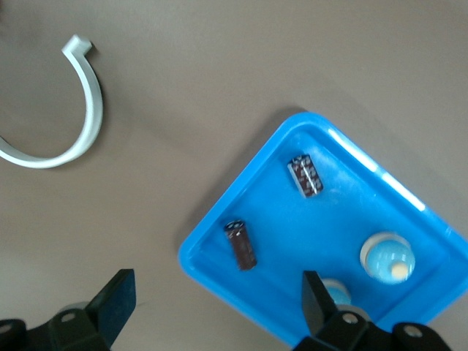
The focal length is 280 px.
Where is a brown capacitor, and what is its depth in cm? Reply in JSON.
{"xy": [236, 230], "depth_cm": 35.9}
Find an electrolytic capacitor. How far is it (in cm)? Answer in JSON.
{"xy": [301, 167], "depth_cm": 33.3}
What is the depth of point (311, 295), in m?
0.129
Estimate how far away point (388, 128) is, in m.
0.348
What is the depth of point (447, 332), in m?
0.415
